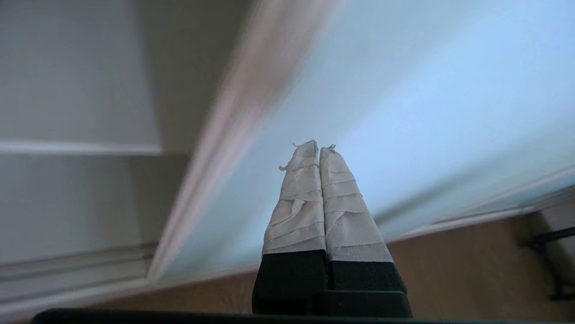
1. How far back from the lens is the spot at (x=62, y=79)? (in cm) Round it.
38cm or so.
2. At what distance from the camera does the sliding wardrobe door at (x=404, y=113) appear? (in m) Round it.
0.26m, roughly.
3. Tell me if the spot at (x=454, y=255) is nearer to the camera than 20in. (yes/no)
no
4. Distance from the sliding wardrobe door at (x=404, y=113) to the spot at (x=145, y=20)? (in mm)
The distance is about 476mm.
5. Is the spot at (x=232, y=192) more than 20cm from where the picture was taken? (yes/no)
yes
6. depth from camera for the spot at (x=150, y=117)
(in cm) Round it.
Approximately 41cm.
